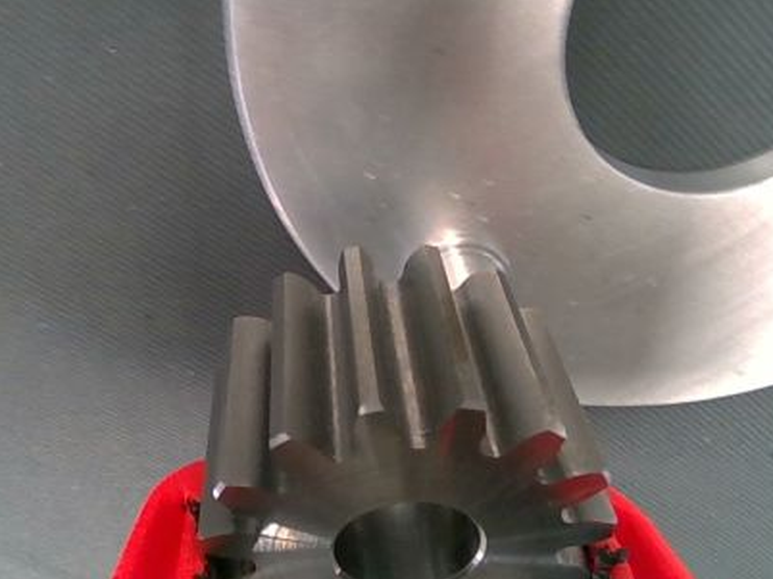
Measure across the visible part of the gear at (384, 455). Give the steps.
True size: about 4.0 cm
Endpoints: (201, 529), (568, 382)
Apparent size = sqrt((568 - 201)^2 + (529 - 382)^2) = 395 px
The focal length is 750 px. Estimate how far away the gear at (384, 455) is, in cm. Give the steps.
Distance = focal length * true size / apparent size = 750 * 4.0 / 395 = 7.6 cm
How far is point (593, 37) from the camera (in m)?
0.101
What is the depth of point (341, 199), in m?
0.108
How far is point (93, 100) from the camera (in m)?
0.105
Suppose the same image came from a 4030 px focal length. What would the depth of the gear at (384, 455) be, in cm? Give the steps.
Distance = focal length * true size / apparent size = 4030 * 4.0 / 395 = 40.8 cm
